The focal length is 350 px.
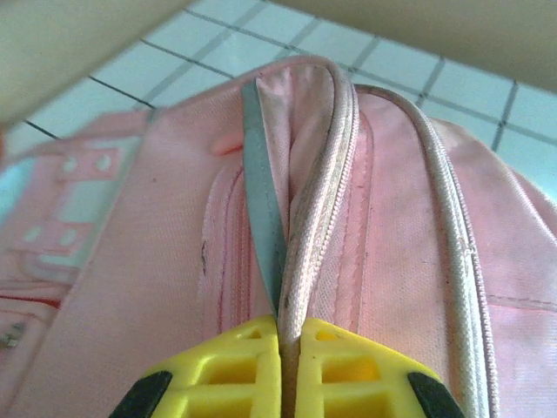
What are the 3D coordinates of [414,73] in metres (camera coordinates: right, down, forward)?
(0.190, -0.189, 0.470)

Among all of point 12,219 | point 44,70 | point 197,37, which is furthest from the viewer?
point 197,37

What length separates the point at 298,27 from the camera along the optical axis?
0.53 metres

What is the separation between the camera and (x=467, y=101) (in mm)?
441

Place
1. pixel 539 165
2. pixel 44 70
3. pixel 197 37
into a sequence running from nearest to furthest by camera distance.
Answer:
pixel 539 165, pixel 44 70, pixel 197 37

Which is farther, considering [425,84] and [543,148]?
[425,84]

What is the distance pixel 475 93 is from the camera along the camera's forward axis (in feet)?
1.47

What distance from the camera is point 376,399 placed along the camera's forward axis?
5.9 centimetres

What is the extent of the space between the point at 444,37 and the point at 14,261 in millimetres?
601

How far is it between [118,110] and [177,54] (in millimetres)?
129

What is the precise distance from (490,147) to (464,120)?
0.05 metres

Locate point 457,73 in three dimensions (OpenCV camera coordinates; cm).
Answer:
(25.0, -19.0, 47.2)

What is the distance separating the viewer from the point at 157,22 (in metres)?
0.54

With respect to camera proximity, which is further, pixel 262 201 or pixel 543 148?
pixel 543 148

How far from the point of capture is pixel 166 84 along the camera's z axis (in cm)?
45.5

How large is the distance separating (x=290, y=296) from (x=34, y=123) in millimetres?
461

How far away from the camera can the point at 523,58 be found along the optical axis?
1.570 ft

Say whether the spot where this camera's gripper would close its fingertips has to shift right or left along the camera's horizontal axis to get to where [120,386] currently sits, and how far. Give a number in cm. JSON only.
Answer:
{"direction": "left", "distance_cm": 8.7}

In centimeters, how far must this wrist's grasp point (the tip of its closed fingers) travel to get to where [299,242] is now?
2.6

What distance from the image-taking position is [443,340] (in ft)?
0.35

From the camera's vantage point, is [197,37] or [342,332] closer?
[342,332]

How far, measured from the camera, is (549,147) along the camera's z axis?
0.40 meters

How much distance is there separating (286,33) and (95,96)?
28.9cm

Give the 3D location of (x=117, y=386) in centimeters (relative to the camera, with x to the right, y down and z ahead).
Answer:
(-8.8, 9.6, 18.7)

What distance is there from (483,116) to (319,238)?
429 mm

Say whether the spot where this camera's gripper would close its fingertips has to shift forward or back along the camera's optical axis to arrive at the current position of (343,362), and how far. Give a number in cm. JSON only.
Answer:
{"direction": "back", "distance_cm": 2.4}

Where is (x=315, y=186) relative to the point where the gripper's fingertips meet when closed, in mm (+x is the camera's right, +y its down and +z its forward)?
(10, -42, 12)
